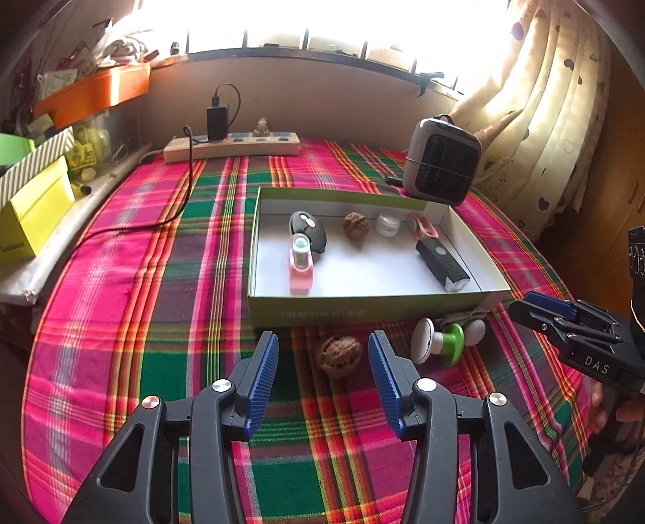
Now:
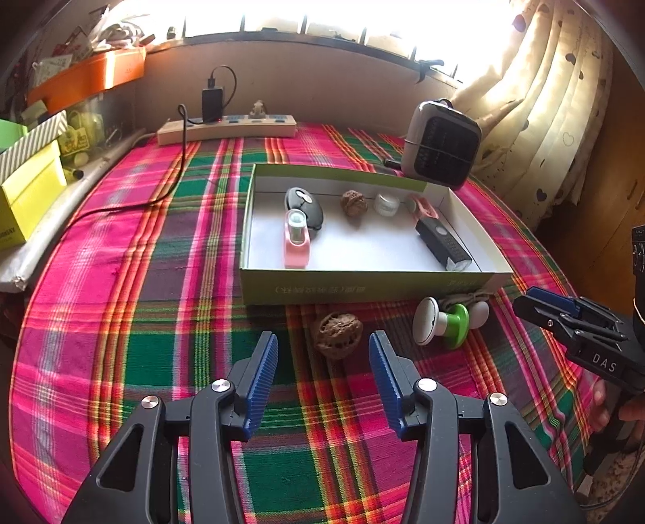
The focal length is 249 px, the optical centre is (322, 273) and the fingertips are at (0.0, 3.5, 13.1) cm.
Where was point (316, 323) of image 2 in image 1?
[318, 345]
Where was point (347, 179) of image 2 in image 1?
[349, 201]
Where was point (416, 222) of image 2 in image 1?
[416, 241]
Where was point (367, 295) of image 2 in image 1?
[367, 317]
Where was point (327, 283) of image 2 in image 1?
[330, 307]
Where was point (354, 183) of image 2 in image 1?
[356, 205]
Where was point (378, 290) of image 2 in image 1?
[378, 313]
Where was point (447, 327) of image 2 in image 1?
[443, 346]
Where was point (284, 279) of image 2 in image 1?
[289, 304]
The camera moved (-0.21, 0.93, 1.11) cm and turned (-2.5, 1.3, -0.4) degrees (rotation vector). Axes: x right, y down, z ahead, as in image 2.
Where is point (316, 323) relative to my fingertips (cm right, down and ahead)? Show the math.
In image 1: (318, 345)
Lens distortion: too large to triangulate
Estimated depth: about 14.7 cm
Right of the camera = (x - centre x) * depth / focal length = (316 - 322) * 14.7 / 249 = -0.4 cm
Down from the camera = (y - centre y) * depth / focal length = (323 - 273) * 14.7 / 249 = 3.0 cm
Offset = (right, down, depth) - fingertips = (-0.4, 3.0, 14.7) - (0.0, 3.5, 13.1) = (-0.4, -0.5, 1.6) cm
Is that point where the fingertips would close? no
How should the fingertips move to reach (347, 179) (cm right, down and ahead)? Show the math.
In image 1: (349, 201)
Lens distortion: too large to triangulate
Estimated depth: about 25.4 cm
Right of the camera: about 2.7 cm
Down from the camera: about -10.2 cm
Offset = (right, down, depth) - fingertips = (2.7, -10.2, 25.4) - (0.0, 3.5, 13.1) = (2.7, -13.7, 12.3) cm
Is that point where the fingertips would close? no
